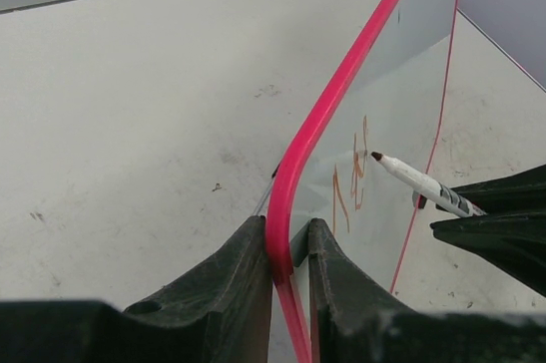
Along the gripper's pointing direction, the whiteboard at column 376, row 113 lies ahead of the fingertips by 72 mm.
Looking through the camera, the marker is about 230 mm away.
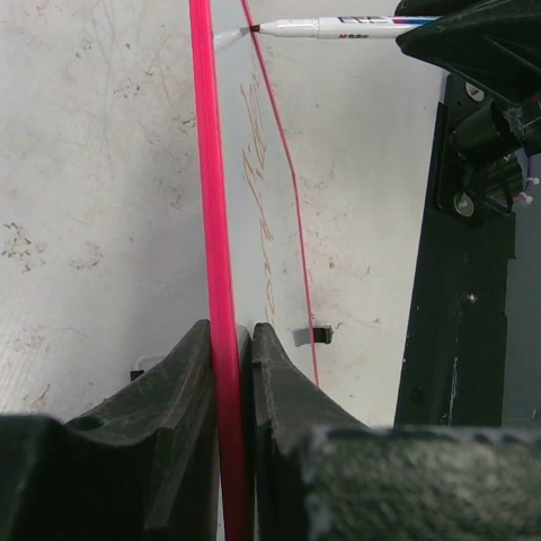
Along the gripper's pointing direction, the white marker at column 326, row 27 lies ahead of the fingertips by 166 mm.
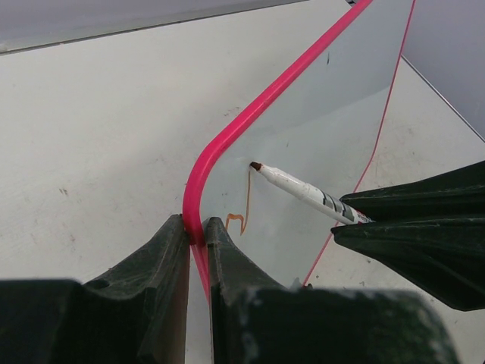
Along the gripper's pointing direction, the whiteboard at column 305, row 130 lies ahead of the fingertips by 78 mm.
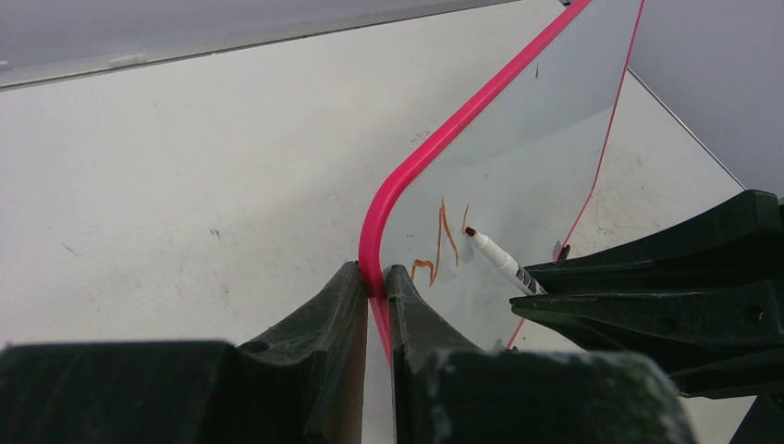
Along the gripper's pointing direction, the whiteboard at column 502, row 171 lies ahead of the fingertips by 72 mm.
